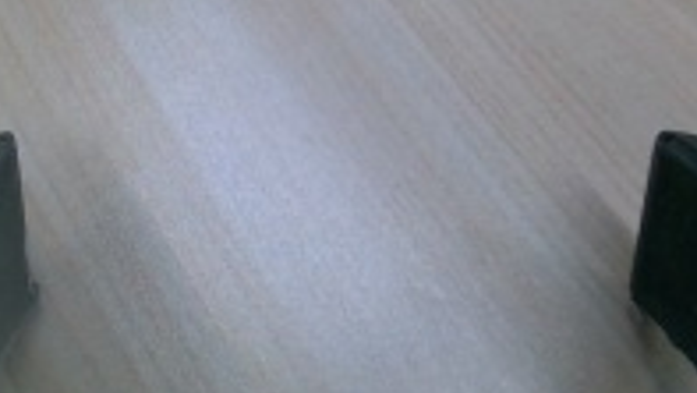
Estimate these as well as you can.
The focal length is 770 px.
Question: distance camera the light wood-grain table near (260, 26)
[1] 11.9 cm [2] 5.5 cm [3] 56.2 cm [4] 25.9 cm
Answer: [1]

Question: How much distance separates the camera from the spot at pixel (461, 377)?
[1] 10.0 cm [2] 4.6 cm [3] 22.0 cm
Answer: [1]

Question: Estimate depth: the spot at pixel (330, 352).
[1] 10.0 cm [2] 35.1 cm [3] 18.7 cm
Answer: [1]

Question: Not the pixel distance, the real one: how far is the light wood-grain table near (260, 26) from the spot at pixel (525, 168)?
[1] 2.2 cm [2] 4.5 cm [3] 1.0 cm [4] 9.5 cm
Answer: [2]

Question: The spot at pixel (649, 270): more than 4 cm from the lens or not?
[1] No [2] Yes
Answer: [2]

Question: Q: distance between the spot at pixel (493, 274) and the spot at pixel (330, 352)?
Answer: 2.4 cm

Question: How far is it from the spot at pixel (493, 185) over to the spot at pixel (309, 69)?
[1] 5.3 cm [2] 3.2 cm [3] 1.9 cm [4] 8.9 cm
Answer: [2]

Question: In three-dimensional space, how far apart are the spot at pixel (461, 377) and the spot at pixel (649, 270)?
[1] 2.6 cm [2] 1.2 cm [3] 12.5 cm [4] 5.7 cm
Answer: [1]

